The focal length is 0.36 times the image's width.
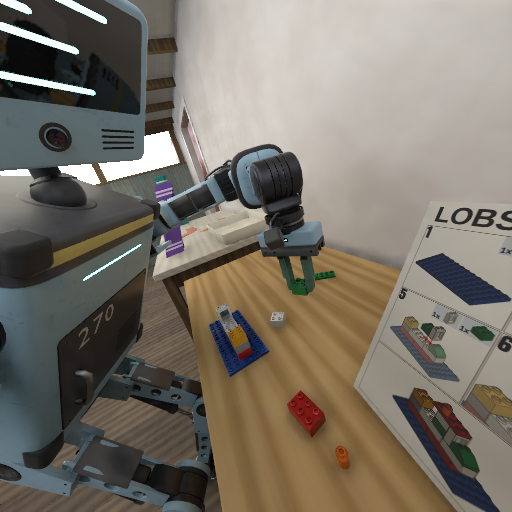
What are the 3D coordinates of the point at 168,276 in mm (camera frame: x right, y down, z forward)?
(-418, 98, 972)

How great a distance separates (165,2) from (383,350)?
2.302m

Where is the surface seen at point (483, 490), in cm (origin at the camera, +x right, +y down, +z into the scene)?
(21.0, 21.7, 18.8)

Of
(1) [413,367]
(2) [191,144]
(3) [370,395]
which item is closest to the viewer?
(1) [413,367]

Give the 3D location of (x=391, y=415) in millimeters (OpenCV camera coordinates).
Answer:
(181, 213, 272)

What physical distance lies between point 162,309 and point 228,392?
219.9 centimetres

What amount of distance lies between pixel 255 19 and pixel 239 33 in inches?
6.31

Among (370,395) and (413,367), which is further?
(370,395)

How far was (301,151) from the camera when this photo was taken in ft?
2.688

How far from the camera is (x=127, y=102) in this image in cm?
34.9

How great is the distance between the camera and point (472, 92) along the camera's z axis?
0.358m

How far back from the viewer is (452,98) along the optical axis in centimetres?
38.3

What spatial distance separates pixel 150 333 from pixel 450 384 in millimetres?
2195

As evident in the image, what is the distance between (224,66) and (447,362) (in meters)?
1.519

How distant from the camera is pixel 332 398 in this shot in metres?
0.329

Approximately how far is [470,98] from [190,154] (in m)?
3.351

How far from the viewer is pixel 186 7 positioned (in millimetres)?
1271

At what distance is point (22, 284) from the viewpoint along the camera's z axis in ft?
0.772

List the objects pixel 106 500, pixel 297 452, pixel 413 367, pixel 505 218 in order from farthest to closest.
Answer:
pixel 106 500 → pixel 297 452 → pixel 413 367 → pixel 505 218

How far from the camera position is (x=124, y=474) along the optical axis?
46.5 centimetres

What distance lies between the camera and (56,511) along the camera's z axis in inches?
35.36

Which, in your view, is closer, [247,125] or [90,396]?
[90,396]

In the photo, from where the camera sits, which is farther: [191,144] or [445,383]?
[191,144]
